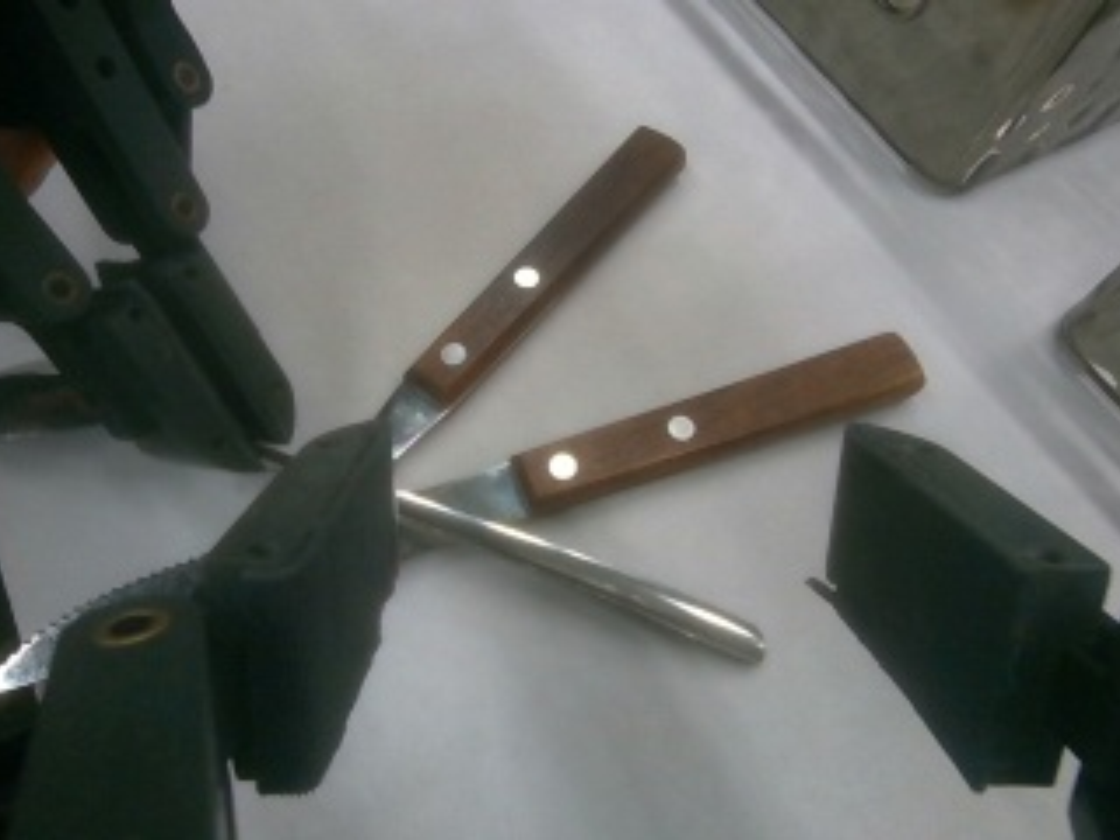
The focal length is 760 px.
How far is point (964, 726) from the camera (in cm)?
7.4
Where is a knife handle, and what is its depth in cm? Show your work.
Location: (526, 288)
Edge pixels: (526, 245), (569, 286)
Span in the image = √((569 - 526)² + (286 - 245)²) = 59 px
Physical span ≈ 1.5 cm
Depth = focal length · physical span / span in the image = 760 · 1.5 / 59 = 19.3 cm
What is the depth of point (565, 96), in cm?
22.3
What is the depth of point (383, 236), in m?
0.198
